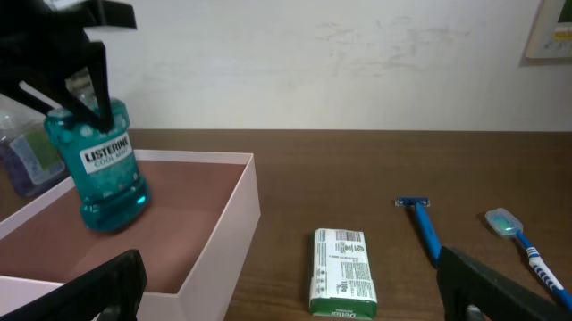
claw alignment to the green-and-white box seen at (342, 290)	5.0 centimeters to the right, then 13.4 centimeters down
